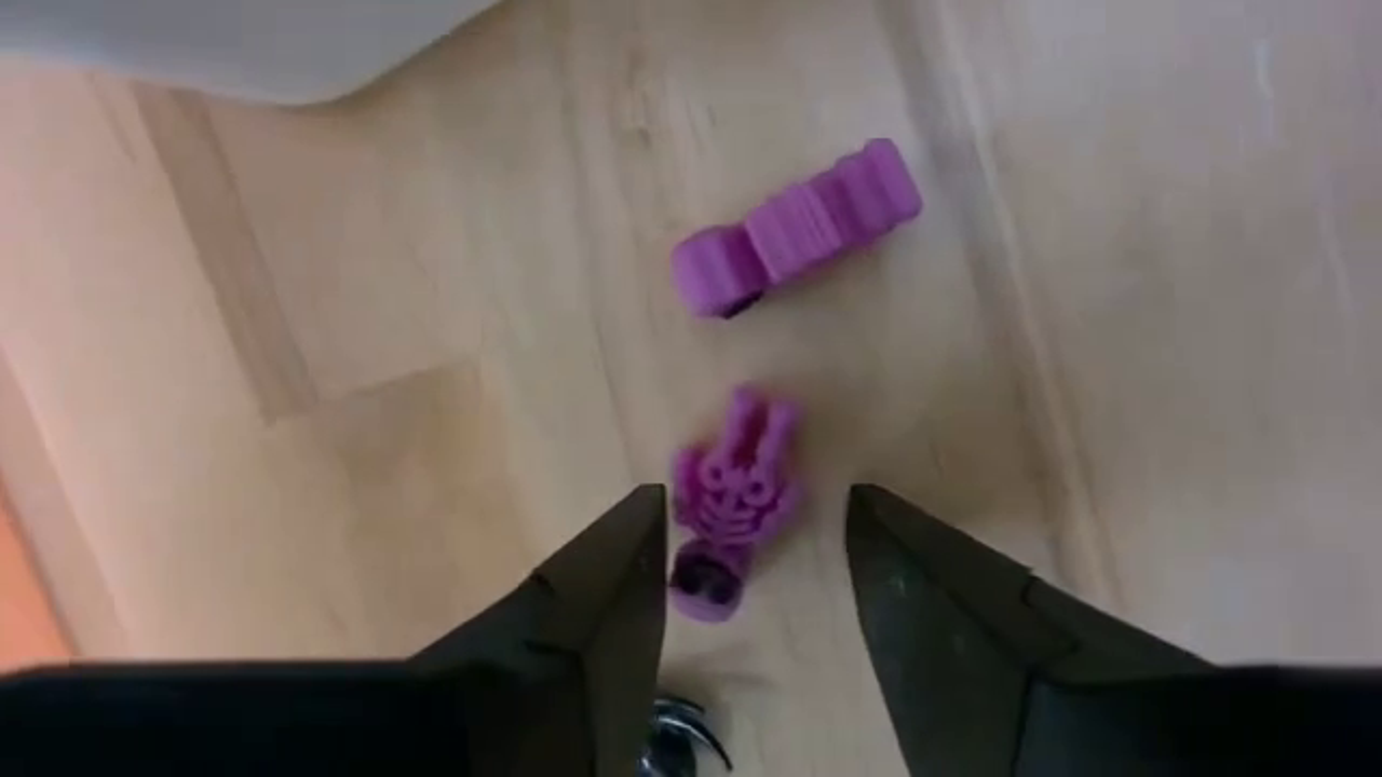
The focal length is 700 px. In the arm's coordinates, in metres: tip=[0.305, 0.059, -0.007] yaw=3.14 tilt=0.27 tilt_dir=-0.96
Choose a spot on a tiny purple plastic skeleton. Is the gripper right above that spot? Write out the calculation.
Tiny purple plastic skeleton: pixel (737, 495)
Where the gripper would land: (761, 516)
Offset right in the picture ≈ -0.003 m
Offset up in the picture ≈ 0.006 m
Picture right, in the arm's axes = (cos(yaw), sin(yaw)) = (cos(3.14), sin(3.14)) = (-1.000, 0.002)
Picture up, in the arm's axes = (-sin(yaw), cos(yaw)) = (-0.002, -1.000)
Move = offset right · picture right + offset up · picture up = -0.003 · (-1.000, 0.002) + 0.006 · (-0.002, -1.000) = (0.003, -0.006) m
Goal = tip + move = (0.305, 0.059) + (0.003, -0.006) = (0.308, 0.053) m
Length of the move = √(0.003² + (-0.006)²) = 0.007 m
Lined up (within 0.02 m)? 0.007 < 0.02, so yes
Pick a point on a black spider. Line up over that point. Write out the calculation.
Black spider: pixel (679, 715)
Where the gripper would land: (761, 516)
Offset right in the picture ≈ -0.014 m
Offset up in the picture ≈ -0.034 m
Picture right, in the arm's axes = (cos(yaw), sin(yaw)) = (cos(3.14), sin(3.14)) = (-1.000, 0.002)
Picture up, in the arm's axes = (-sin(yaw), cos(yaw)) = (-0.002, -1.000)
Move = offset right · picture right + offset up · picture up = -0.014 · (-1.000, 0.002) + (-0.034) · (-0.002, -1.000) = (0.014, 0.034) m
Goal = tip + move = (0.305, 0.059) + (0.014, 0.034) = (0.319, 0.093) m
Length of the move = √(0.014² + 0.034²) = 0.037 m
Lined up before moving (within 0.02 m)? 0.037 ≥ 0.02, so no
